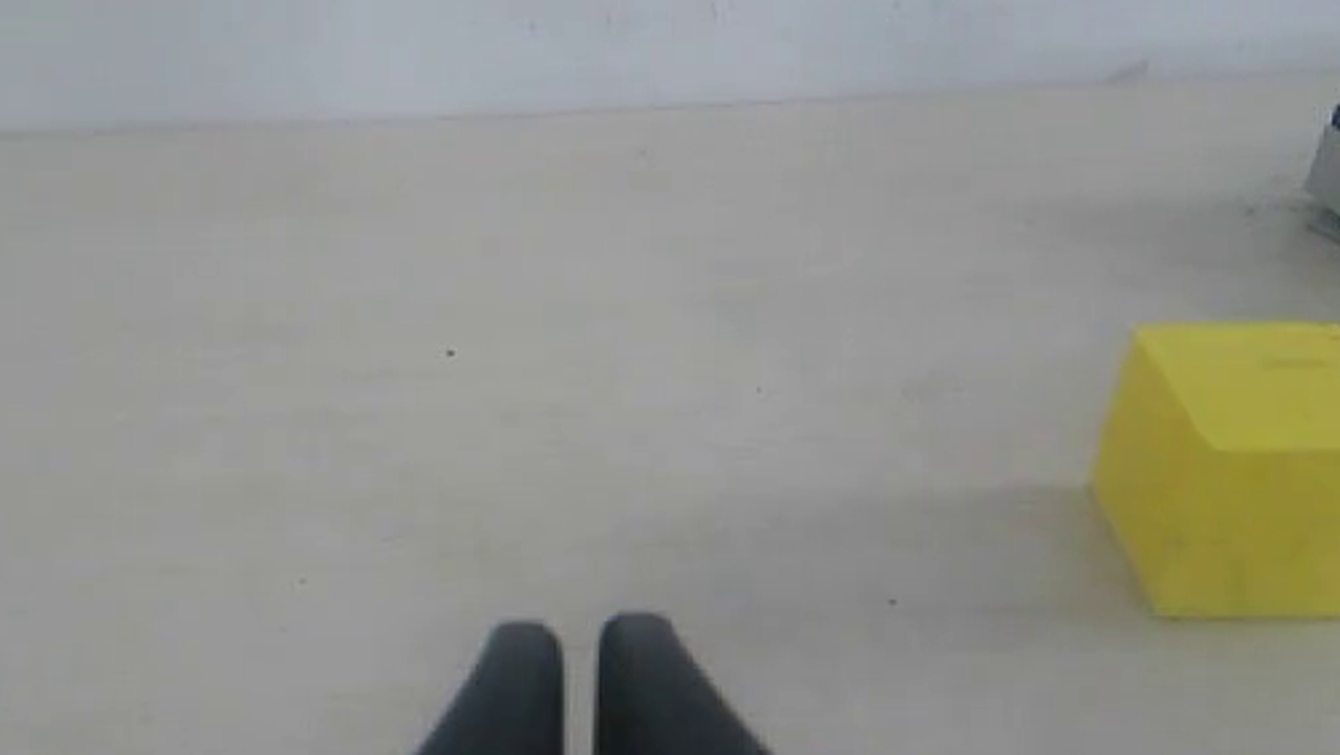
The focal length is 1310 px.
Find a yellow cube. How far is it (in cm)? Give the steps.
Position in the image: (1266, 469)
Opposite edges: (1266, 325), (1266, 614)
Apparent span = 614 - 325 = 289 px
Real span ≈ 8.3 cm
Depth = focal length · real span / apparent span = 1310 · 8.3 / 289 = 37.6 cm
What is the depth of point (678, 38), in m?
0.670
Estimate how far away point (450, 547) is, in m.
0.399
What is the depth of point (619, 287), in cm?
53.2
